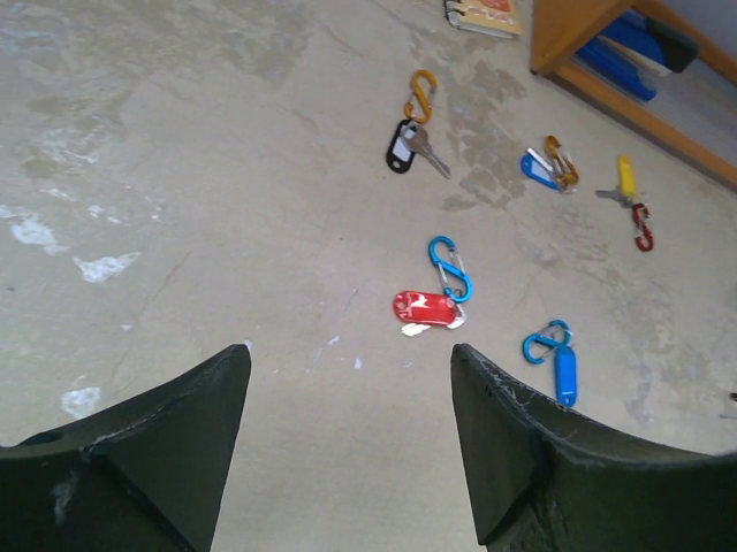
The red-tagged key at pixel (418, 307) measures 22 millimeters across.
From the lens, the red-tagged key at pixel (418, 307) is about 314 millimeters away.
